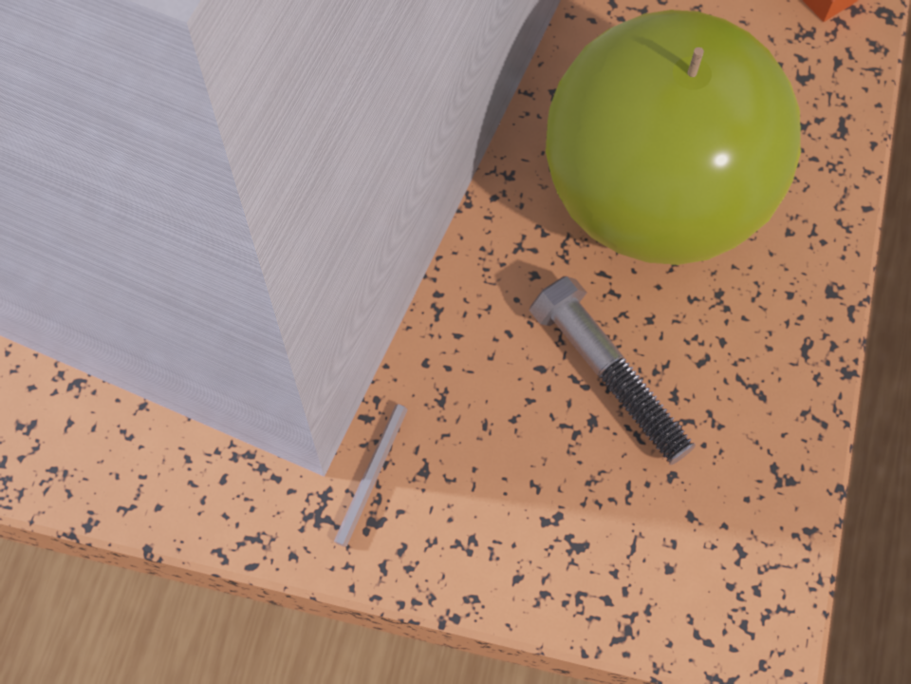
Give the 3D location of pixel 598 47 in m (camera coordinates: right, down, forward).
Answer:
(0.041, -0.084, 0.370)

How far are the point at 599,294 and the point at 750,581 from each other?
9.8 cm

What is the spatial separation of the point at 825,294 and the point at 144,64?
267mm

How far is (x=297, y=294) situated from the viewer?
0.280m

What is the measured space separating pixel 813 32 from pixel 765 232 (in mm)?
79

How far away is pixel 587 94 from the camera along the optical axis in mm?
362

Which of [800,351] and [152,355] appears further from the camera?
[800,351]

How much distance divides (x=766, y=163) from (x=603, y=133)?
46 mm

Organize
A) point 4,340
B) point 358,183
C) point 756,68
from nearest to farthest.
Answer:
1. point 358,183
2. point 756,68
3. point 4,340

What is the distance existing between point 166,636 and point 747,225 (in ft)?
2.422

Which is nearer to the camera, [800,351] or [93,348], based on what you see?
[93,348]

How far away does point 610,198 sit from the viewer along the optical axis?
0.362m

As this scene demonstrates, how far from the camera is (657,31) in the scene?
36.2 cm

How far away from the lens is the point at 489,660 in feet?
3.231

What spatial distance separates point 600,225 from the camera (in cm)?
37.3

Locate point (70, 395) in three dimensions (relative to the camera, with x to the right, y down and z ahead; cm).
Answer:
(-11.6, 1.6, 38.9)

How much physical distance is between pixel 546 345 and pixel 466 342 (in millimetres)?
24

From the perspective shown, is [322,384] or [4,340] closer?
[322,384]

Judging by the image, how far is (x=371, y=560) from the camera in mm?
371

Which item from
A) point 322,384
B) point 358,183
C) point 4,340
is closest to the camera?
point 358,183

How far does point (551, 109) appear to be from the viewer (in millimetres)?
380

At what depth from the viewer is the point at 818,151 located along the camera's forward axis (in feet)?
1.389

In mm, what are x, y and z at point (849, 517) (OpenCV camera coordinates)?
(313, 139, 1030)
